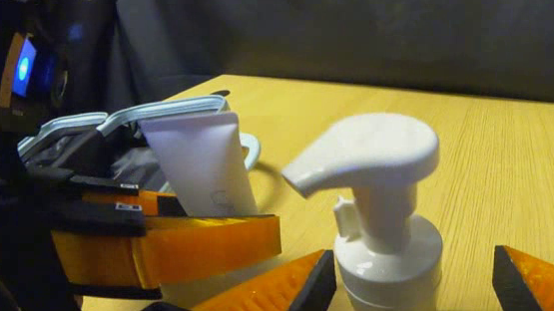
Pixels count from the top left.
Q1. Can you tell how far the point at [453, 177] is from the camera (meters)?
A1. Approx. 0.316 meters.

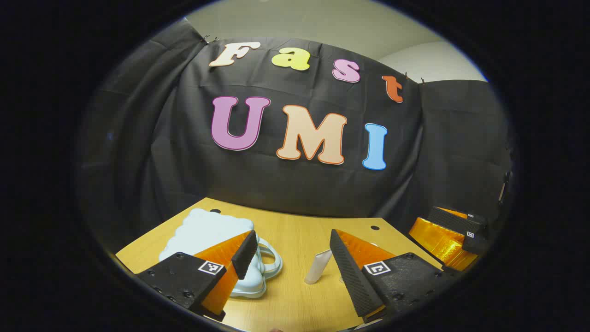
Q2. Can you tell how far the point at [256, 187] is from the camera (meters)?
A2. Approx. 0.807 meters.

